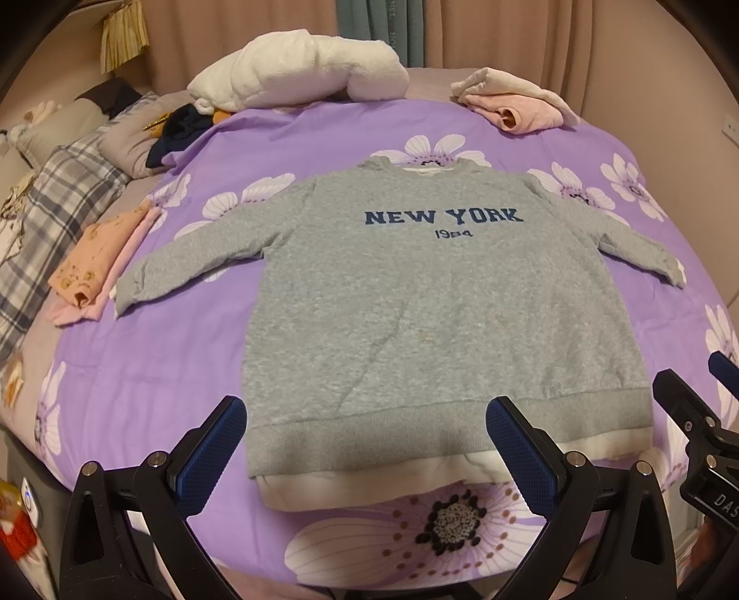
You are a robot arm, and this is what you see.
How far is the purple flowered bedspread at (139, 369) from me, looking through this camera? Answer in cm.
Its depth is about 23.5cm.
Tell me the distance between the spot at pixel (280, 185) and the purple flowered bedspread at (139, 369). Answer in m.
That's roughly 0.353m.
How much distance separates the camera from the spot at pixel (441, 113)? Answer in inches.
Its depth is about 19.5in.
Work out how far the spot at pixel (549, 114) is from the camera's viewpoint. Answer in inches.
I'd estimate 17.0in.
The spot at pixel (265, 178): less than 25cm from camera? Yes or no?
No.
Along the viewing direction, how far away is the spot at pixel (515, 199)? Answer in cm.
Approximately 36.2cm.
